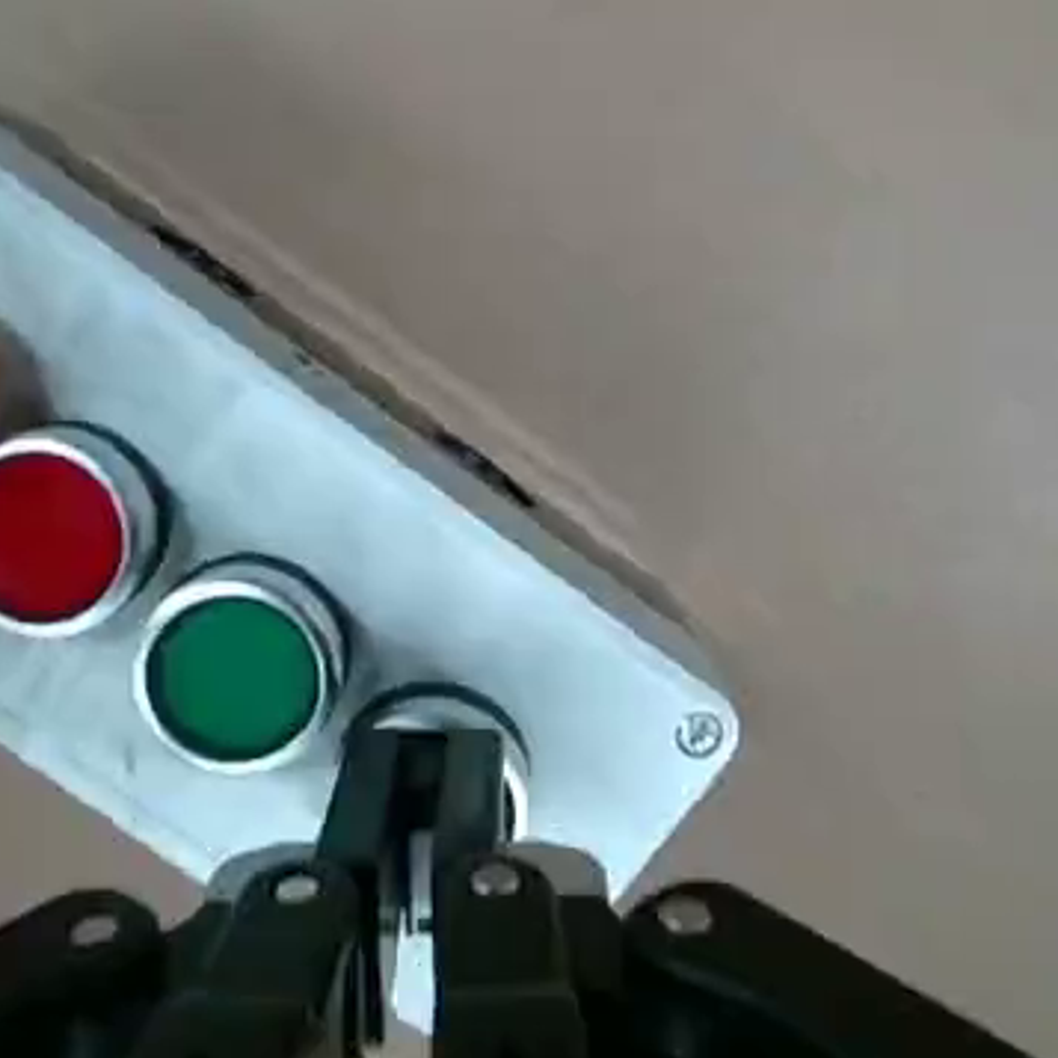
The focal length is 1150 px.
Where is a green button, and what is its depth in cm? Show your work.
Position in the image: (232, 671)
Opposite edges: (174, 619), (292, 736)
Span in pixels = √((292 - 174)² + (736 - 619)²) = 166 px
Real span ≈ 2.3 cm
Distance from the camera = focal length · real span / span in pixels = 1150 · 2.3 / 166 = 15.9 cm
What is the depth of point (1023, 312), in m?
0.23
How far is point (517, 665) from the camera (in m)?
0.17
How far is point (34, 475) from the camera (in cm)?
15.5
